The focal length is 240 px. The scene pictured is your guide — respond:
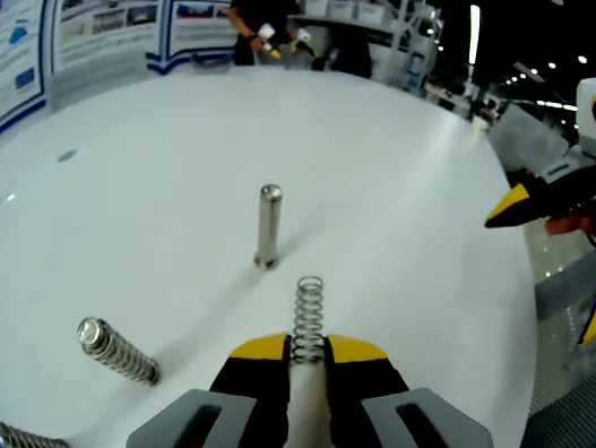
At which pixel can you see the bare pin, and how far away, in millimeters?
(267, 226), 133 millimeters

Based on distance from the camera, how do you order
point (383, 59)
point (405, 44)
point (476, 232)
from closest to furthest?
point (476, 232)
point (383, 59)
point (405, 44)

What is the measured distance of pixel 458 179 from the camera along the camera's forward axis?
0.328 meters

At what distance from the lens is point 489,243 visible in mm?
213

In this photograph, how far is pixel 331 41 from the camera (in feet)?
8.122

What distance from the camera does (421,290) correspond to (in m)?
0.158

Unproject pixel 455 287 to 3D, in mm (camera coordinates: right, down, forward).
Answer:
(129, 53, 162)

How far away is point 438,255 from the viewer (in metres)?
0.188

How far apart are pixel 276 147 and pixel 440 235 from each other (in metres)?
0.217

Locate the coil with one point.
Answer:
[32,442]

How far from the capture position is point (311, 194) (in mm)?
227

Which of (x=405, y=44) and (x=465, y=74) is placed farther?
(x=465, y=74)

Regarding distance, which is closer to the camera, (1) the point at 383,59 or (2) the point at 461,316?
(2) the point at 461,316

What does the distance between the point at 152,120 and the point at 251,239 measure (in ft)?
1.076

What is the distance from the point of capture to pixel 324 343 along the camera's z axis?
0.358 ft

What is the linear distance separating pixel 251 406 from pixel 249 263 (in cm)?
11.1

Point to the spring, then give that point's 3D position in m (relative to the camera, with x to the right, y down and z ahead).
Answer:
[308,312], at (0.006, 0.053, 0.136)

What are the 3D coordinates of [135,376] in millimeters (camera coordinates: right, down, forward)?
(-75, 70, 75)

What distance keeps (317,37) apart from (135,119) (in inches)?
122.17

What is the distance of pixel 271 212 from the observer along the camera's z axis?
0.411ft
